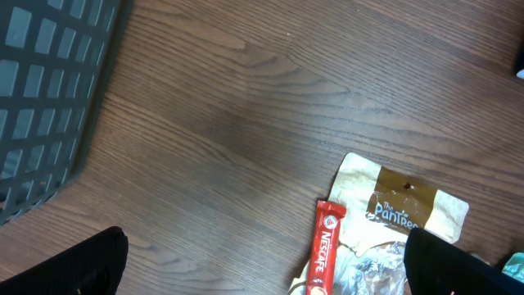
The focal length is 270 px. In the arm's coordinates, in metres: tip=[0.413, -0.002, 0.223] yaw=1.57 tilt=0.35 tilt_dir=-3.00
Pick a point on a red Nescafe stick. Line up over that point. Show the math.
Red Nescafe stick: at (330, 210)
Going straight down, the gripper lands at: (272, 155)
Error right in the image ≈ 0.069 m
Error up in the image ≈ -0.060 m
Image right, in the arm's axes = (cos(yaw), sin(yaw)) = (cos(1.57), sin(1.57)) = (0.001, 1.000)
Image up, in the arm's axes = (-sin(yaw), cos(yaw)) = (-1.000, 0.001)
Move = error right × image right + error up × image up = 0.069 × (0.001, 1.000) + (-0.060) × (-1.000, 0.001) = (0.060, 0.069) m
New position = tip + move = (0.413, -0.002) + (0.060, 0.069) = (0.473, 0.067) m
Distance to move = √(0.060² + 0.069²) = 0.091 m
Lined up before moving (within 0.02 m)? 0.091 ≥ 0.02, so no
